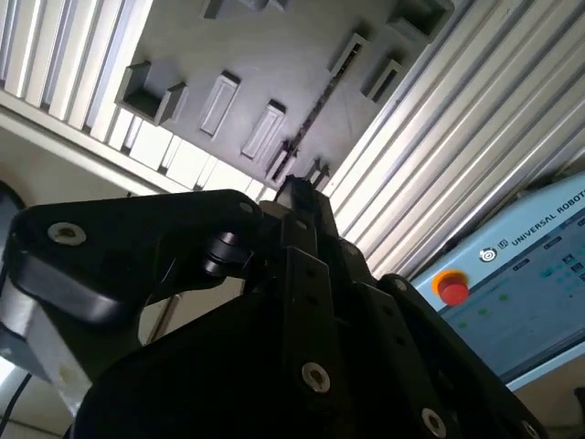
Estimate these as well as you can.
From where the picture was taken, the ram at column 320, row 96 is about 0.321 m away.
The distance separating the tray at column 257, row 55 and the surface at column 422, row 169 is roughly 0.190 m.
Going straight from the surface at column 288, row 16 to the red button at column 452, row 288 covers 0.298 m.
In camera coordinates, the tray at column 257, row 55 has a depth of 0.306 m.
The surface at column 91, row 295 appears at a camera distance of 0.067 m.
